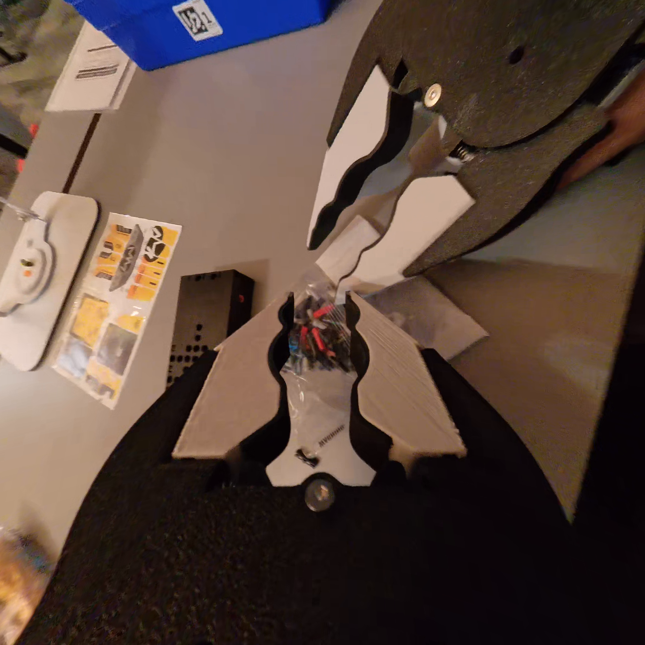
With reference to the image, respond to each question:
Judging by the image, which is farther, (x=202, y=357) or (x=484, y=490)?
(x=202, y=357)

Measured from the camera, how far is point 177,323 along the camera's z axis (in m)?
0.22

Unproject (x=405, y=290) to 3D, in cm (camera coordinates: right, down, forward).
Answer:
(5.5, -2.1, 17.9)

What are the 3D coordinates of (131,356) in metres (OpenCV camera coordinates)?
(-0.187, 0.033, 0.265)

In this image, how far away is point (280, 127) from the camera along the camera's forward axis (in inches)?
9.82

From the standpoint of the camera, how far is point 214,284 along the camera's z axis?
210mm

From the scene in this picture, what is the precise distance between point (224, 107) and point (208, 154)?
0.05 metres

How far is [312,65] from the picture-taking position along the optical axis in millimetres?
249

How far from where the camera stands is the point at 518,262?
0.16 metres

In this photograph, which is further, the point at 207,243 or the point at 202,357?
the point at 207,243

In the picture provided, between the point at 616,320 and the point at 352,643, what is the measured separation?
7.18 inches

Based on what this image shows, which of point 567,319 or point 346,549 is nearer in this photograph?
point 346,549

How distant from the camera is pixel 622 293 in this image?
0.454ft

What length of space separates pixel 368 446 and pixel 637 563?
0.502 ft

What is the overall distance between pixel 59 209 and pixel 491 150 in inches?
19.77

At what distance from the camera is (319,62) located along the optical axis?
0.25m

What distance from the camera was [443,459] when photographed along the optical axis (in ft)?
0.20
